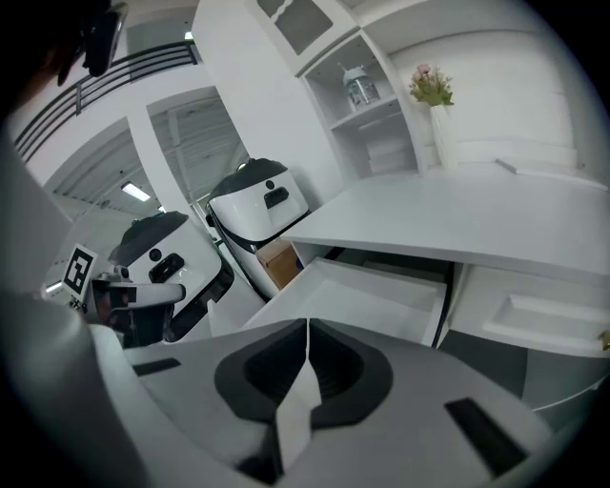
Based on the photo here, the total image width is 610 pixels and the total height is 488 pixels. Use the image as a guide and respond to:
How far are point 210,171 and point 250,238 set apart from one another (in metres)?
4.706

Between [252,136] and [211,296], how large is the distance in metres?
1.372

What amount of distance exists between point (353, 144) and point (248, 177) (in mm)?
532

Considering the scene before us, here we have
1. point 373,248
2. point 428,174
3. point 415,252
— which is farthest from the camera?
point 428,174

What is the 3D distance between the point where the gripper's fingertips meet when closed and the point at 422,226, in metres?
0.204

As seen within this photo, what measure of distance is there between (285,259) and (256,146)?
4.042 ft

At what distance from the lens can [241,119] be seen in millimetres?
1041

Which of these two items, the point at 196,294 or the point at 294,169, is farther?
the point at 294,169

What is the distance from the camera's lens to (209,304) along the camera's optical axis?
0.281 m

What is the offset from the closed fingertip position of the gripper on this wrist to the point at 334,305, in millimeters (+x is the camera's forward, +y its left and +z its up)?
(251, -76, -97)

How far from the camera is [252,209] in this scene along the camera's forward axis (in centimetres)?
70.2

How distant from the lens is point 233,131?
2.488 metres

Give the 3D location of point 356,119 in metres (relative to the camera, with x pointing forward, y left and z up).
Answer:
(0.400, -0.176, 0.459)

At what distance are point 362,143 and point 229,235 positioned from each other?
2.907 ft

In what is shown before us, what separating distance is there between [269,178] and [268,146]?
0.576 m

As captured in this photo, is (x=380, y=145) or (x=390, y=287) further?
(x=380, y=145)

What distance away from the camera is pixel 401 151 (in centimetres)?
49.6

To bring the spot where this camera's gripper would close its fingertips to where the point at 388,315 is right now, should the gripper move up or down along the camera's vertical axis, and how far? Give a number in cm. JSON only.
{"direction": "down", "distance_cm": 9.2}

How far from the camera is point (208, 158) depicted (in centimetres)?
300.6

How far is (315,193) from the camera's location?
1025mm

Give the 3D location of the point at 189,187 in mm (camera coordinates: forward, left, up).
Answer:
(3762, 3909, 2003)

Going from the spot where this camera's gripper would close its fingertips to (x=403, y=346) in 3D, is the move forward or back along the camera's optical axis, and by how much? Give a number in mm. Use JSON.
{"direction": "back", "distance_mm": 47}

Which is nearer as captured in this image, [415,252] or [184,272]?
[415,252]

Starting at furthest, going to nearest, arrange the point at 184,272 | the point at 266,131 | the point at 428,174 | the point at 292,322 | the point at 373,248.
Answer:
1. the point at 266,131
2. the point at 184,272
3. the point at 428,174
4. the point at 373,248
5. the point at 292,322

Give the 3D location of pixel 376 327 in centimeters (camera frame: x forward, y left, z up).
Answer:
(26.2, -14.4, -16.6)

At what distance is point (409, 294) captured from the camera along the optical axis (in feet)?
0.814

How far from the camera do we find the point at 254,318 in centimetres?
32.8
